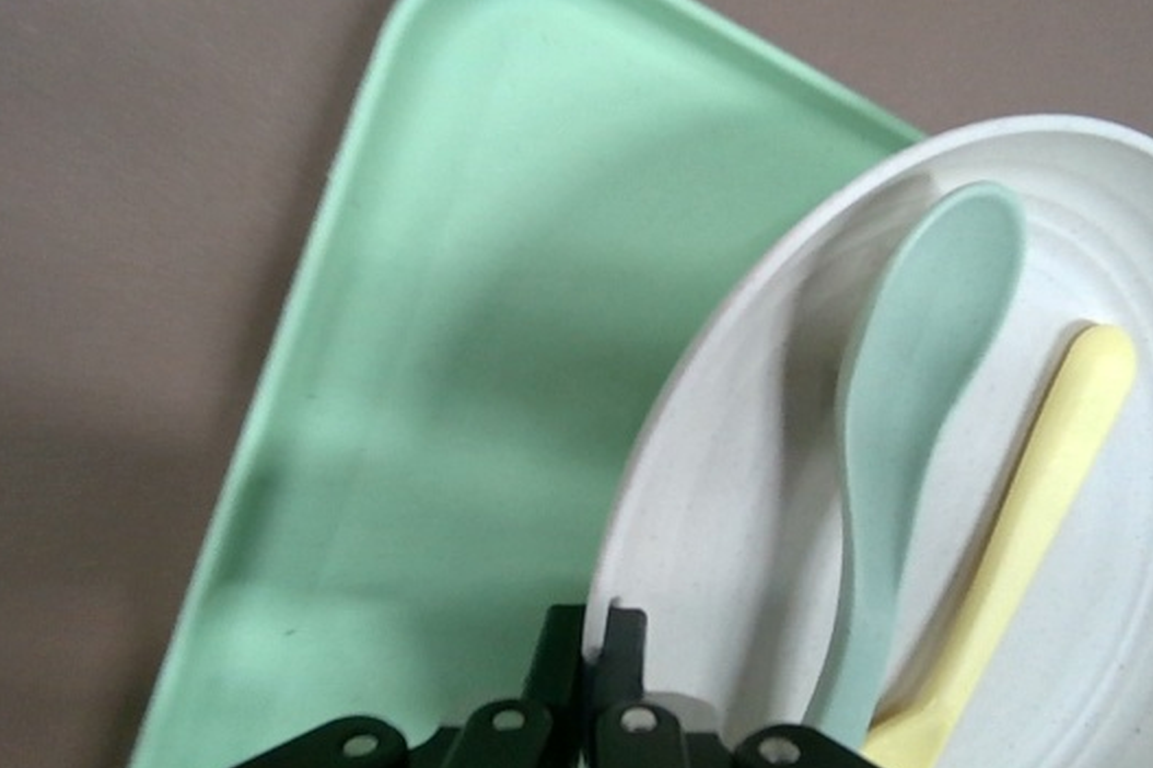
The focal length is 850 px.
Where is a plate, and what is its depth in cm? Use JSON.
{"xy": [1095, 712], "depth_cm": 22.0}
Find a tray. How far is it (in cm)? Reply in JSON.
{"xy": [576, 152], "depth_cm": 17.9}
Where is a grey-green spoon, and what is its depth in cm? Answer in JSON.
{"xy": [935, 311], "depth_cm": 16.3}
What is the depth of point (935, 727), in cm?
19.9
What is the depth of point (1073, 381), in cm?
19.4
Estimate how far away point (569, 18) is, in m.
0.17
